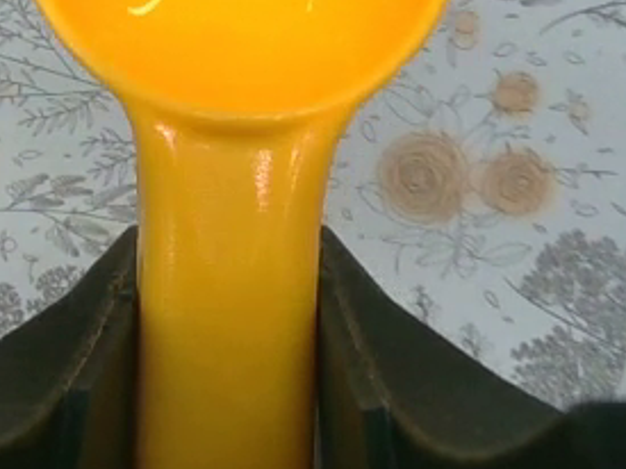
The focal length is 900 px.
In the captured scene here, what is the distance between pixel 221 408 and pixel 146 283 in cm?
1.8

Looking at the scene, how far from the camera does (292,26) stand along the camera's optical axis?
10.4 cm

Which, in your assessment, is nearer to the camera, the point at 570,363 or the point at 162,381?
the point at 162,381

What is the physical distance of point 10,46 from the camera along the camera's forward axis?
0.374 meters

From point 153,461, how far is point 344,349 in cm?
3.2

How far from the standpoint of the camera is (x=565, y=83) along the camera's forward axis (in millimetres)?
400

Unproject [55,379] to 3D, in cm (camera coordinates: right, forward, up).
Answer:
(-2.4, 8.4, -1.3)

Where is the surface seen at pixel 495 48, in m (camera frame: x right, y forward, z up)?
(0.080, 0.396, 0.082)

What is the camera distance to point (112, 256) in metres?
0.125

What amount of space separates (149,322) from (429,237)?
0.967 feet

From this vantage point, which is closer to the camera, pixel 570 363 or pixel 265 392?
pixel 265 392

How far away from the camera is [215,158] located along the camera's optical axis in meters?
0.106

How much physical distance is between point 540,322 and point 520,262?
27mm

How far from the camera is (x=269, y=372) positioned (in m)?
0.110

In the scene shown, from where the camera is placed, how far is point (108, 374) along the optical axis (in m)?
0.087

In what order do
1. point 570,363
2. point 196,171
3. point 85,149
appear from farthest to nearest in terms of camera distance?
point 570,363 > point 85,149 > point 196,171

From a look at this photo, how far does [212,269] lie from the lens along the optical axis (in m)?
0.108

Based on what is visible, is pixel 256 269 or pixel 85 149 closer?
pixel 256 269

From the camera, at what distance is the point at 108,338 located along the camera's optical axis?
9.5 centimetres

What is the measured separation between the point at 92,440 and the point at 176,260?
3.4 centimetres

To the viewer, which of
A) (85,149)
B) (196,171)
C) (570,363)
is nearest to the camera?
(196,171)

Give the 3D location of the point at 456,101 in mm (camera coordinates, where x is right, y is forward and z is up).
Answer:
(62, 395, 59)
